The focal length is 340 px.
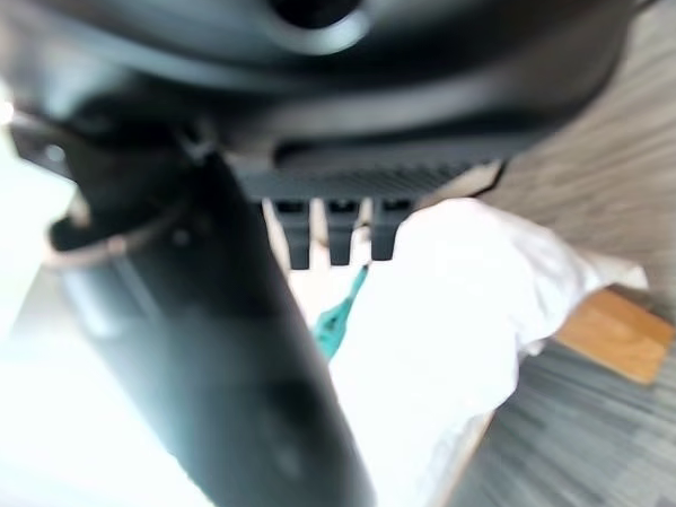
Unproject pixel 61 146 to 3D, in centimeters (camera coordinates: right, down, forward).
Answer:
(-4.2, -1.6, 5.2)

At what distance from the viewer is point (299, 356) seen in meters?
0.063

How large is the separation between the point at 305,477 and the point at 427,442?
2.116 feet

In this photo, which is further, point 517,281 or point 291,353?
point 517,281

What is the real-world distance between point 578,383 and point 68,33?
3.513ft

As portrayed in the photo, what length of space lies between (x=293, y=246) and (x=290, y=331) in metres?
0.107

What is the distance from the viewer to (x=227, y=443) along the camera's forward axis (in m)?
0.059

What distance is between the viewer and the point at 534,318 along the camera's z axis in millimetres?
565

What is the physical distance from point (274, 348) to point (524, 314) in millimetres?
611

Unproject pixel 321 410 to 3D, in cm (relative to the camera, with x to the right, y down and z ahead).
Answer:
(-0.3, 3.1, 6.5)

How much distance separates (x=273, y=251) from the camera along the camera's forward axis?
6.6cm

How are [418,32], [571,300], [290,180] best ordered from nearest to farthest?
[418,32], [290,180], [571,300]

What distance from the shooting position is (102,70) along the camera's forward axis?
0.048 m

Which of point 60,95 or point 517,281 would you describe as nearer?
point 60,95

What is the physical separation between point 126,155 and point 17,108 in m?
0.017

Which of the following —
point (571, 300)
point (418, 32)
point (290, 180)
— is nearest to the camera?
point (418, 32)

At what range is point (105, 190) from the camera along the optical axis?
0.173ft

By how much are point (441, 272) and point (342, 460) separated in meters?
0.643

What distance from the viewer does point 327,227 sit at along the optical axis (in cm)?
16.5

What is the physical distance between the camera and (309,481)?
6.4 cm

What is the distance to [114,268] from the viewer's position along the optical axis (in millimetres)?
50

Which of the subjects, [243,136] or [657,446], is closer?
[243,136]

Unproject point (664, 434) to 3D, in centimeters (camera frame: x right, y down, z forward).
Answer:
(66.2, 36.7, 66.4)
